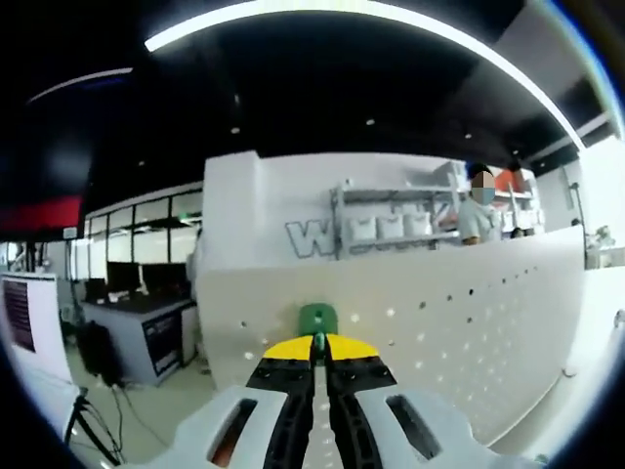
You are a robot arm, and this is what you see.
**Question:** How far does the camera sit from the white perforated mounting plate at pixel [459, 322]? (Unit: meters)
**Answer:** Approximately 0.13 m.

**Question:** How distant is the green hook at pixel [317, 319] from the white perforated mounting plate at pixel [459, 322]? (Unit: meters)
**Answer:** Approximately 0.12 m.

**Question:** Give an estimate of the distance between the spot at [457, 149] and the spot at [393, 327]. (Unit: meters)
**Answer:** Approximately 3.42 m.

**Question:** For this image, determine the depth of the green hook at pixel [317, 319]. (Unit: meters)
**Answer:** Approximately 0.11 m.

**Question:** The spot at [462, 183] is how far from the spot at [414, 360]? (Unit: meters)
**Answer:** Approximately 2.94 m.

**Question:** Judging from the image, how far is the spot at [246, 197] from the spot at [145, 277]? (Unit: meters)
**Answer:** Approximately 2.15 m.

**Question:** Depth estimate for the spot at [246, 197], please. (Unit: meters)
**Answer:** Approximately 2.37 m.

